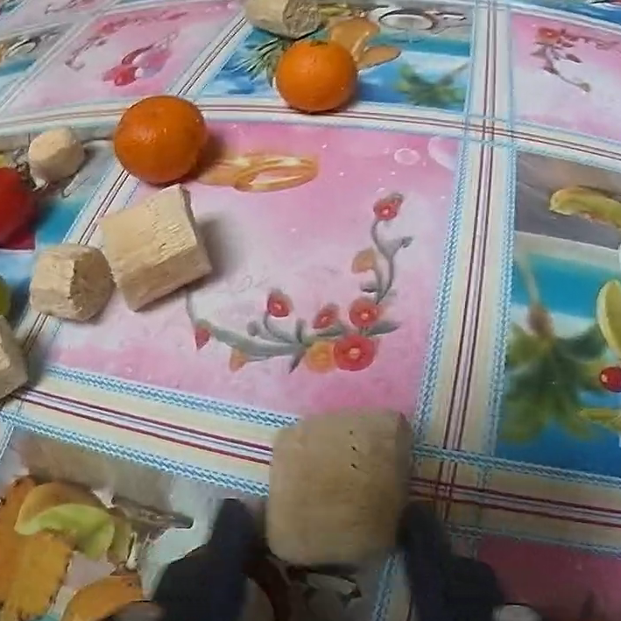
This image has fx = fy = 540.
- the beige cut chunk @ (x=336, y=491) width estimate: 27 millimeters
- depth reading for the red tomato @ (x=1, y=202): 175 millimeters
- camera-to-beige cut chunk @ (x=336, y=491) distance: 101 millimeters
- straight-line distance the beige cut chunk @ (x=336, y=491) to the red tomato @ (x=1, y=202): 172 millimeters
